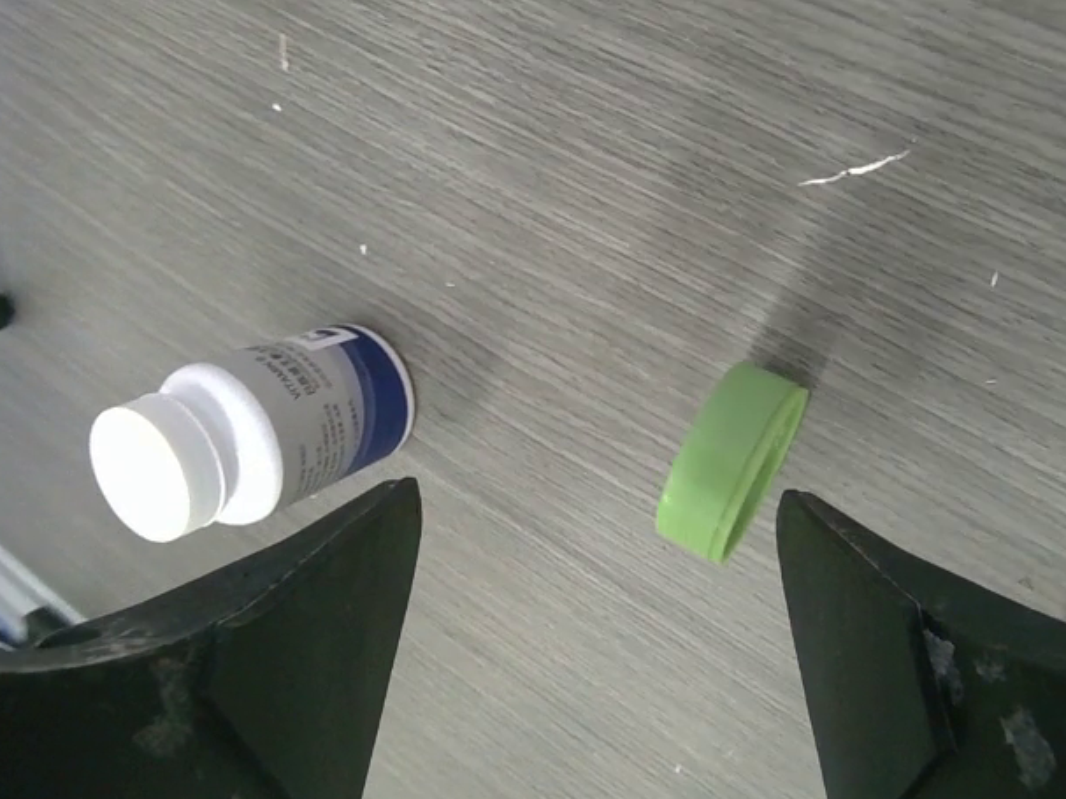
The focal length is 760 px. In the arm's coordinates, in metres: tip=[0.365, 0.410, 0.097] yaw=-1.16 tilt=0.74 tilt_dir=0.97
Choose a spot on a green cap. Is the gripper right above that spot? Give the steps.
Green cap: at (731, 462)
Going straight down, the gripper lands at: (718, 412)
Offset right in the image ≈ 0.018 m
Offset up in the image ≈ 0.002 m
Image right, in the arm's axes = (cos(yaw), sin(yaw)) = (cos(-1.16), sin(-1.16)) = (0.399, -0.917)
Image up, in the arm's axes = (-sin(yaw), cos(yaw)) = (0.917, 0.399)
Move = offset right · image right + offset up · image up = 0.018 · (0.399, -0.917) + 0.002 · (0.917, 0.399) = (0.009, -0.016) m
Target = tip + move = (0.365, 0.410) + (0.009, -0.016) = (0.374, 0.394) m
Distance to move = √(0.009² + (-0.016)²) = 0.018 m
Lined up (within 0.02 m)? 0.018 < 0.02, so yes
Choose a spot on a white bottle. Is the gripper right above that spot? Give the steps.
White bottle: at (253, 436)
Going straight down, the gripper lands at: (718, 412)
Offset right in the image ≈ -0.113 m
Offset up in the image ≈ -0.005 m
Image right, in the arm's axes = (cos(yaw), sin(yaw)) = (cos(-1.16), sin(-1.16)) = (0.399, -0.917)
Image up, in the arm's axes = (-sin(yaw), cos(yaw)) = (0.917, 0.399)
Move = offset right · image right + offset up · image up = -0.113 · (0.399, -0.917) + (-0.005) · (0.917, 0.399) = (-0.050, 0.102) m
Target = tip + move = (0.365, 0.410) + (-0.050, 0.102) = (0.315, 0.512) m
Distance to move = √((-0.050)² + 0.102²) = 0.114 m
Lined up (within 0.02 m)? 0.114 ≥ 0.02, so no
